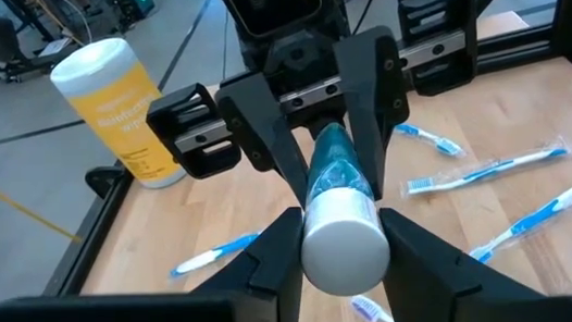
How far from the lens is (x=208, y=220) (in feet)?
1.639

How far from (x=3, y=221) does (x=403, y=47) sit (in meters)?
2.793

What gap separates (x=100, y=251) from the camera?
52.4cm

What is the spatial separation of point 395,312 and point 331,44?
0.142 metres

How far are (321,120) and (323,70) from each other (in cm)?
3.1

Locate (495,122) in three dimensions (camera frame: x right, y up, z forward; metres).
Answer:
(0.283, 0.052, 0.457)

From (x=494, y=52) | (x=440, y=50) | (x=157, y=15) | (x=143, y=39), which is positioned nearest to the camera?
(x=440, y=50)

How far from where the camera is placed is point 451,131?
47.2 cm

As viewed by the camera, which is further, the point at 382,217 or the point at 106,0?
the point at 106,0

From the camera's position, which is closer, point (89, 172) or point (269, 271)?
point (269, 271)

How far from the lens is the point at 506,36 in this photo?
0.543 metres

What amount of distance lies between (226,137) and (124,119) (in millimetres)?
337

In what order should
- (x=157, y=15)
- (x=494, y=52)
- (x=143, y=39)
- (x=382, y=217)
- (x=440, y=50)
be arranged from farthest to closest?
1. (x=157, y=15)
2. (x=143, y=39)
3. (x=494, y=52)
4. (x=440, y=50)
5. (x=382, y=217)

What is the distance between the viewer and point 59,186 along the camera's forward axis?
2.372 m

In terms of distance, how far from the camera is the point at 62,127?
3013 mm

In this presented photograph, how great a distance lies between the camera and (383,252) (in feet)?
0.275

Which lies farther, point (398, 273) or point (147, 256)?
point (147, 256)

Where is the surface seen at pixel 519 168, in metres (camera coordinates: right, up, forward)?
(0.274, -0.008, 0.396)

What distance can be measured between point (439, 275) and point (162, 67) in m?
3.507

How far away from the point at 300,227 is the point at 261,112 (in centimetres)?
9.1

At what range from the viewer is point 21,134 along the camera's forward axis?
10.346 feet

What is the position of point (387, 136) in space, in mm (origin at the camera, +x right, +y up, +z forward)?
(55, 13, 186)

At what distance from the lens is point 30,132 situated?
10.290 ft
